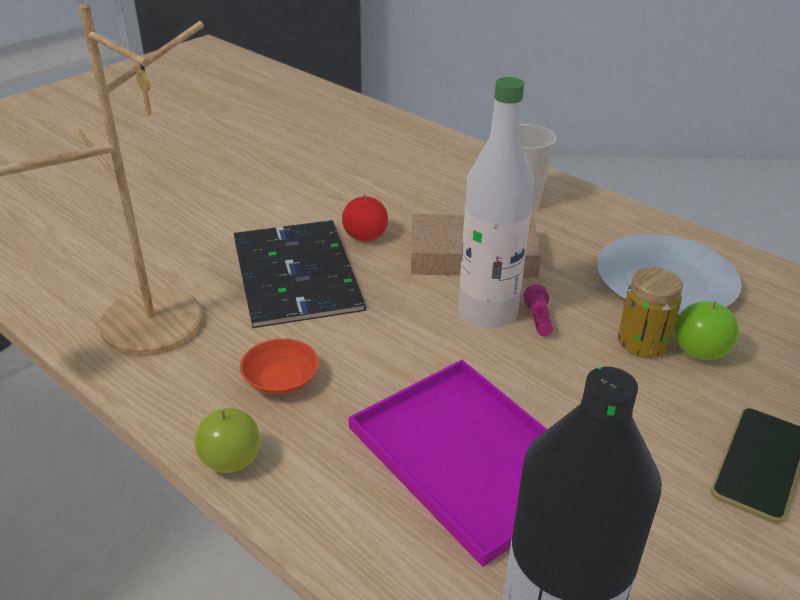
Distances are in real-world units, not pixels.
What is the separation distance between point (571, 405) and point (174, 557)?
1.243 meters

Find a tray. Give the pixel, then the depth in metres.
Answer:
(455, 452), 0.852 metres

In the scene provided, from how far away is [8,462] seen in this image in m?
2.055

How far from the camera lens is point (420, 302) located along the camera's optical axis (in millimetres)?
1060

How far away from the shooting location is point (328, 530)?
30.57 inches

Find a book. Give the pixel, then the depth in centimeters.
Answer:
[296,274], 109.0 centimeters

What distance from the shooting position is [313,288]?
1066 mm

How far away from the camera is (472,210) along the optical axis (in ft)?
3.080

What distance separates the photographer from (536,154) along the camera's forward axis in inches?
46.13

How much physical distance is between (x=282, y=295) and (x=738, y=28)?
2.673m

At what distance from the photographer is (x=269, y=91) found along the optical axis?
5.208 ft

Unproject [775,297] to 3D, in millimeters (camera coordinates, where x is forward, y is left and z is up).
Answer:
(1078, -489, 3)

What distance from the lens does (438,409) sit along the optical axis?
2.959 feet

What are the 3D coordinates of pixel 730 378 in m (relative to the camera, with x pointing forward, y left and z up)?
(0.952, -0.380, -0.090)

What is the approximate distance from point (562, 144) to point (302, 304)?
2.547 m

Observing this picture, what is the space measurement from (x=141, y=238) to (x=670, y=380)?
0.734 m

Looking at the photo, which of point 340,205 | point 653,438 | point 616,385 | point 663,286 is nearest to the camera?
point 616,385

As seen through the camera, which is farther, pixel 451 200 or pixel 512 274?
pixel 451 200

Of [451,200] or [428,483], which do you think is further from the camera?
[451,200]
